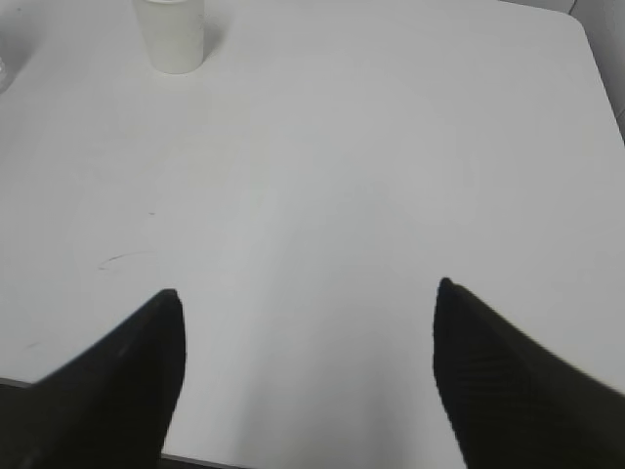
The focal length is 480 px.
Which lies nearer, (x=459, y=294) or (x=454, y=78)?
(x=459, y=294)

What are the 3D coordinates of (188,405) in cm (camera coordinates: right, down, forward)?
(-8.0, 12.0, 30.8)

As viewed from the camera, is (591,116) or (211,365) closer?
(211,365)

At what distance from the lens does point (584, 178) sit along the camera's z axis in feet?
1.54

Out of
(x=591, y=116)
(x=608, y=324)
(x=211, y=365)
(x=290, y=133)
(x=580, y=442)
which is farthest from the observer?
(x=591, y=116)

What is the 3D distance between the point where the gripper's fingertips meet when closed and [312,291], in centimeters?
24.5

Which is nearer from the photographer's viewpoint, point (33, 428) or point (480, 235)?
point (33, 428)

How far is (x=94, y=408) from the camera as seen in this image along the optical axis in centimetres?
7.1

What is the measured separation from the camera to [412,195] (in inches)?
17.01

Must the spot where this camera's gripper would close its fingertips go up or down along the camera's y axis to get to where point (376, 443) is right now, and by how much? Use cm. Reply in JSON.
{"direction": "down", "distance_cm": 11.9}

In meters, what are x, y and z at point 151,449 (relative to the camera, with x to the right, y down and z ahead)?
(-0.033, 0.047, 0.097)

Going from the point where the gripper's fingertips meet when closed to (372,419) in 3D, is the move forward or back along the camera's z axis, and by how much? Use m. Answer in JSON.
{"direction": "forward", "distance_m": 0.194}

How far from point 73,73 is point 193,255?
0.24 m

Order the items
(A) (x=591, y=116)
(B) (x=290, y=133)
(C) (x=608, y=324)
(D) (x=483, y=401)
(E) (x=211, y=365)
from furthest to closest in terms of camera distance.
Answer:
1. (A) (x=591, y=116)
2. (B) (x=290, y=133)
3. (C) (x=608, y=324)
4. (E) (x=211, y=365)
5. (D) (x=483, y=401)

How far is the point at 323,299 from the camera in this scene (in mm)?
362

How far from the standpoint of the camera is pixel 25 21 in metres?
0.51

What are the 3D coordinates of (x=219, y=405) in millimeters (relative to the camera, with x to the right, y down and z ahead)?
(-61, 121, 310)

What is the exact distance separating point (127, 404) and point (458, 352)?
0.220 ft

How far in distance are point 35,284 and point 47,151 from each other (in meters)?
0.13

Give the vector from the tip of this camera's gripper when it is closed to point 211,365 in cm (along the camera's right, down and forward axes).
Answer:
(-6.8, 7.5, 20.3)

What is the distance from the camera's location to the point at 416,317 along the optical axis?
0.36 metres

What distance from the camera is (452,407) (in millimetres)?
109

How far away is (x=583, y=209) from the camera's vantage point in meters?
0.45

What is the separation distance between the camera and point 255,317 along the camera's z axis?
1.139ft

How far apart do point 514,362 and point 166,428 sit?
0.243ft

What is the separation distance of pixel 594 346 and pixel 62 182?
1.437 ft

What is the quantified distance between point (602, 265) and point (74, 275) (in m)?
0.42
